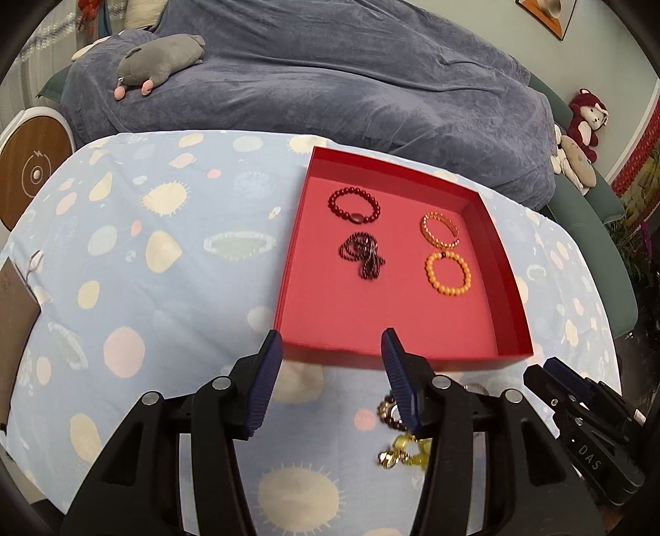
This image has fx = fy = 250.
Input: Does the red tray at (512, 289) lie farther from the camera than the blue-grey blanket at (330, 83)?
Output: No.
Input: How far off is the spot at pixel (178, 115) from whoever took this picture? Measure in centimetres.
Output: About 61.3 cm.
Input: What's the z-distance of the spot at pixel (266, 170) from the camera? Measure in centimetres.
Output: About 31.6 cm.
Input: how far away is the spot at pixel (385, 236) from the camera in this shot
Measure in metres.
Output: About 0.289 m.
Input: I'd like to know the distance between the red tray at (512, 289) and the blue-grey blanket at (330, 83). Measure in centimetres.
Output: About 84.3 cm.
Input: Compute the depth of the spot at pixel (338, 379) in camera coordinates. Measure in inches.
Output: About 7.5 in.
